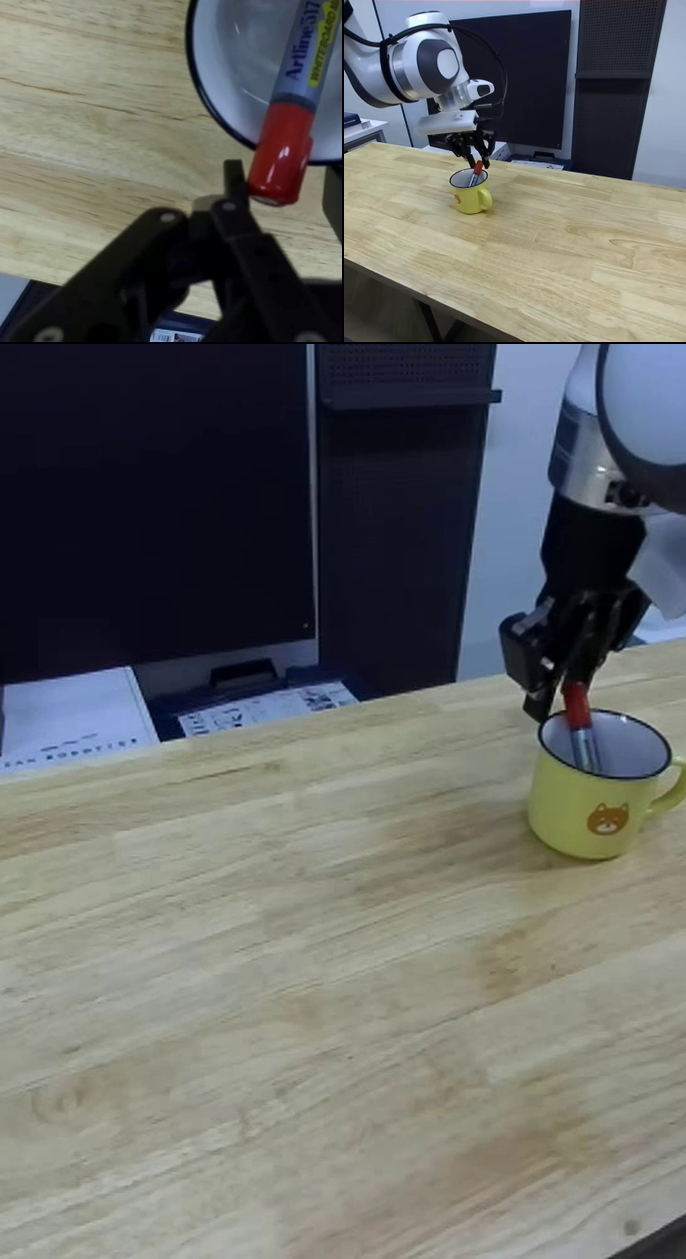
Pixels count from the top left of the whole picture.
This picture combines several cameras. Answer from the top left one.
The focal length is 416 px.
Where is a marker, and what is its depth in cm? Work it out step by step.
Position in the image: (317, 35)
Opposite edges: (282, 61), (326, 72)
Size in pixels = √((326 − 282)² + (72 − 61)²) = 45 px
True size ≈ 1.7 cm
Depth = focal length × true size / size in pixels = 416 × 1.7 / 45 = 15.7 cm
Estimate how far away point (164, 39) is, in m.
0.237
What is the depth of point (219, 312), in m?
0.339
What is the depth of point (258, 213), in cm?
28.8
